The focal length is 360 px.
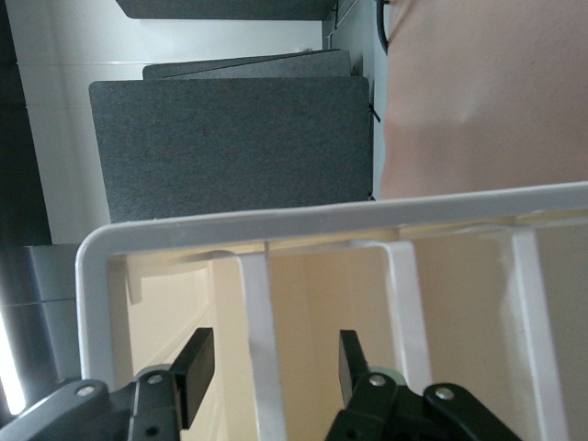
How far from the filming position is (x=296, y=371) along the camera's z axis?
22.6 cm

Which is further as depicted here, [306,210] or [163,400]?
[306,210]

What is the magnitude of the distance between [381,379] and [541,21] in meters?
0.30

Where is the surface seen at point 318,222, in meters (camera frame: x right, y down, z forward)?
(0.009, -0.001, 0.155)

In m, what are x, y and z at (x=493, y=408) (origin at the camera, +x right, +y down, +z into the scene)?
(0.114, 0.107, 0.205)

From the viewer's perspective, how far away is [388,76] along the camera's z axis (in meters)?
0.56

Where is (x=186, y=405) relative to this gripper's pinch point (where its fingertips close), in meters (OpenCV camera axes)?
(-0.028, 0.001, -0.041)

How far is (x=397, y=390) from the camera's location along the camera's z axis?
0.11 metres

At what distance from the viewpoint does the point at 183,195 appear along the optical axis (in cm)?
258.3

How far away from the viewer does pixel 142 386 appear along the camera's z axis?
0.364 ft

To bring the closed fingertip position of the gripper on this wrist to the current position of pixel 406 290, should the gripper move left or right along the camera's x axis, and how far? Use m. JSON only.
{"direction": "right", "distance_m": 0.060}

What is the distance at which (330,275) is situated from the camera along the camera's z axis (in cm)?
21.5

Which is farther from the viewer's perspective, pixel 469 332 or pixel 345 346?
pixel 469 332

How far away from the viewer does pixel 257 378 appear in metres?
0.15

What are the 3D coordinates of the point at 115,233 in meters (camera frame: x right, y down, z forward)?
(-0.074, 0.004, 0.143)

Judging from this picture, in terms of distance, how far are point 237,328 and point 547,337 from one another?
17.6 cm

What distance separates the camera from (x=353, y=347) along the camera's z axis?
14.1cm

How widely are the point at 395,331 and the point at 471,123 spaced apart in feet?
0.92

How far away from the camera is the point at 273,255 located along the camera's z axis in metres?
0.16

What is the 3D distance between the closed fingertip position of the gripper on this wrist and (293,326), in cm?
6.0

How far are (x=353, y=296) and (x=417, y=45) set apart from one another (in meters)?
0.40

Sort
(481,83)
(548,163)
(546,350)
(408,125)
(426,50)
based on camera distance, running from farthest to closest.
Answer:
(408,125), (426,50), (481,83), (548,163), (546,350)

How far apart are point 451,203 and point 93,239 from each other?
0.512ft

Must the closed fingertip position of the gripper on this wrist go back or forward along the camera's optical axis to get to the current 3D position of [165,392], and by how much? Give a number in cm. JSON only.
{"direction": "back", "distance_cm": 5.7}

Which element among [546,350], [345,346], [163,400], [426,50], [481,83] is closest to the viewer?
[163,400]

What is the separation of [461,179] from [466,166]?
16 millimetres

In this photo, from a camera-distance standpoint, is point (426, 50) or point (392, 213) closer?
point (392, 213)
